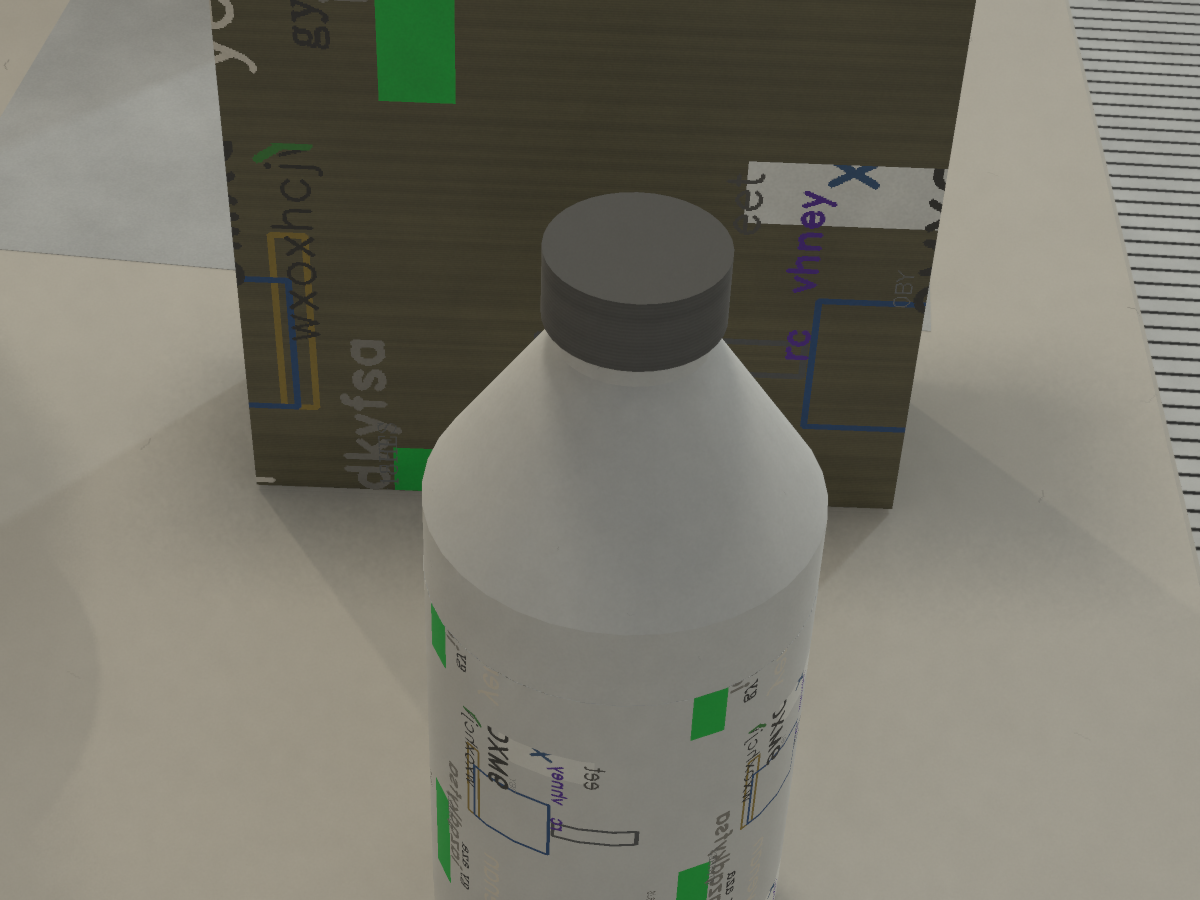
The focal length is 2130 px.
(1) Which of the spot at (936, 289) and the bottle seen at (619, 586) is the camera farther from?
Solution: the spot at (936, 289)
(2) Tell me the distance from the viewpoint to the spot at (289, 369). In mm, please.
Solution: around 509 millimeters
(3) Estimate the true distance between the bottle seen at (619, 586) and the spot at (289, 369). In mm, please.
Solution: around 193 millimeters
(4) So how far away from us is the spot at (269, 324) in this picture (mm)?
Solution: around 500 millimeters
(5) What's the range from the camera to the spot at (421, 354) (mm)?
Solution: around 505 millimeters
